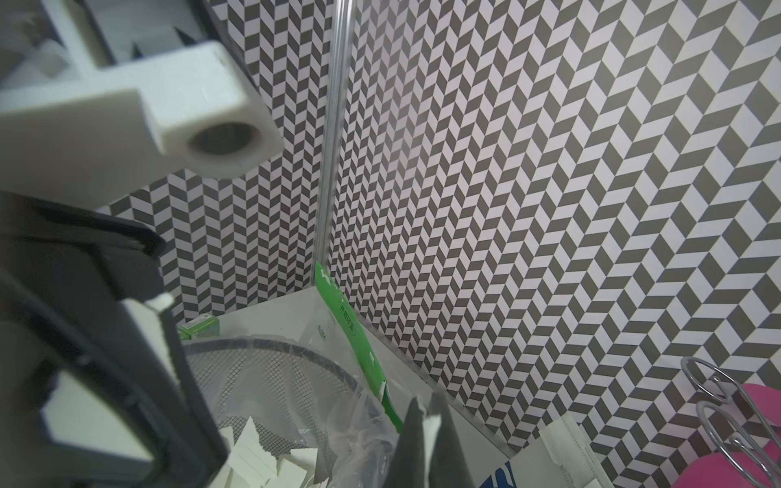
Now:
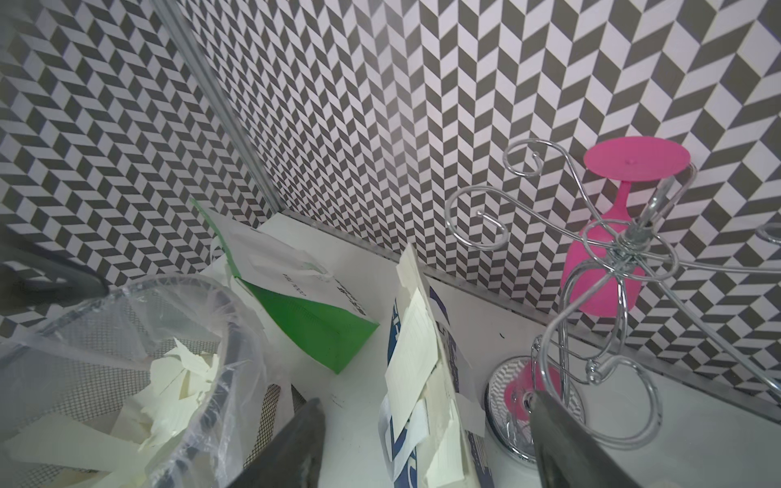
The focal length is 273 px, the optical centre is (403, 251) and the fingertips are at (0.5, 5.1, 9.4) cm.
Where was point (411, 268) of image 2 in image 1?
[575, 448]
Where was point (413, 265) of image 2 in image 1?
[574, 440]
